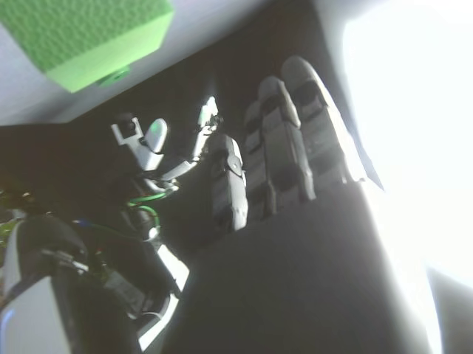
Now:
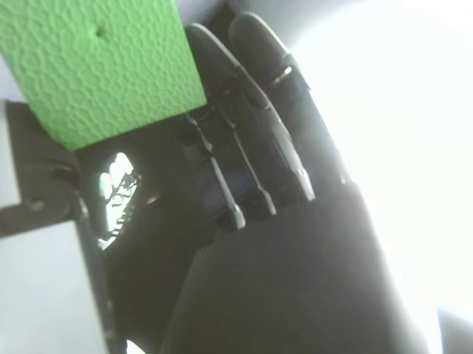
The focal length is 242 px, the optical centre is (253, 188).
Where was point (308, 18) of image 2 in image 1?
out of view
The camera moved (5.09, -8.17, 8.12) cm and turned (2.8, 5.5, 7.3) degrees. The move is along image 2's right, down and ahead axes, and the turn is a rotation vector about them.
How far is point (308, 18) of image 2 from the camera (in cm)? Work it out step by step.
Same point in image 1: out of view, so can't triangulate
Estimated depth ≈ 35.2 cm
